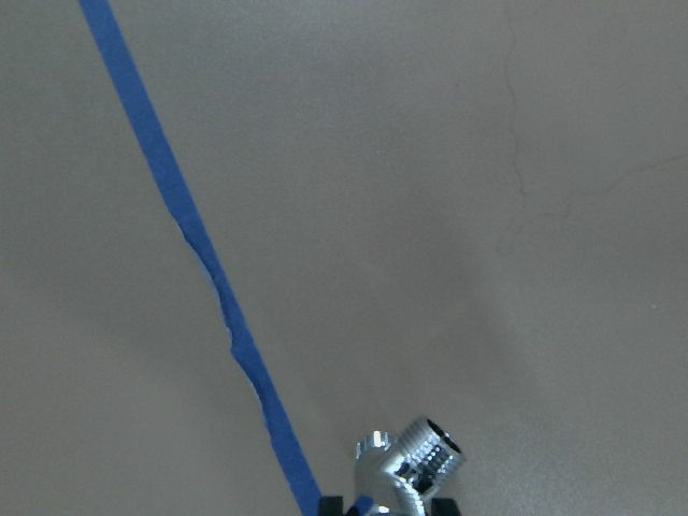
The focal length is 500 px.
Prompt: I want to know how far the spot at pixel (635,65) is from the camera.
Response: 0.182 m or so.

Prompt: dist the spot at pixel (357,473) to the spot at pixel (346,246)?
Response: My estimate is 0.079 m.

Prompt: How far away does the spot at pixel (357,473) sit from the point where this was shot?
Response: Looks like 0.168 m.

